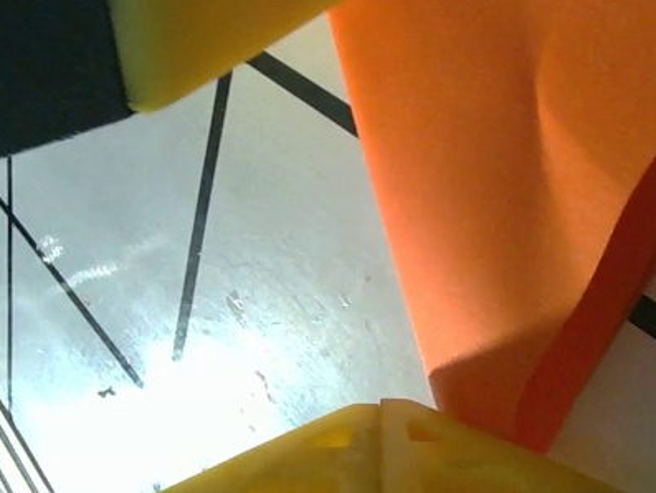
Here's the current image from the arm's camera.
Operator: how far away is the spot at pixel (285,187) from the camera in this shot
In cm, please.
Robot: 11.6
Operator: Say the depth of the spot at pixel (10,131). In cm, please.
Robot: 7.4
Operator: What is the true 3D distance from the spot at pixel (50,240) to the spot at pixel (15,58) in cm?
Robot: 14.5
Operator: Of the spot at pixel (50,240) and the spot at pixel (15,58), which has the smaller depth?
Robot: spot at pixel (15,58)
